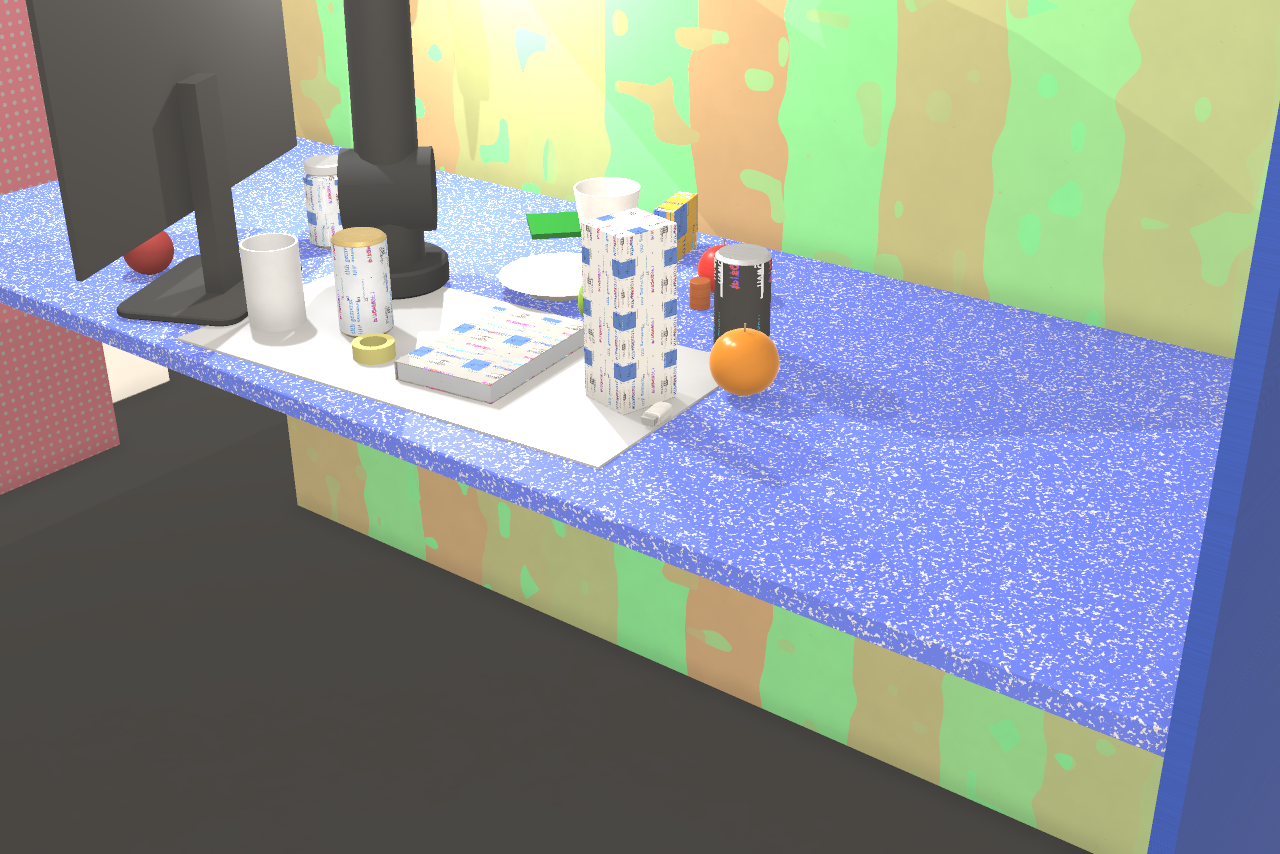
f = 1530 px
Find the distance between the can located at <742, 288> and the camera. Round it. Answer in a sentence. Its depth is about 1.7 metres.
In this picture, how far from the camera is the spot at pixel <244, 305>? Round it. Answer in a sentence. It's 1.9 metres away.
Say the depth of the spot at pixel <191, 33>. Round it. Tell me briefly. 1.9 metres, roughly.
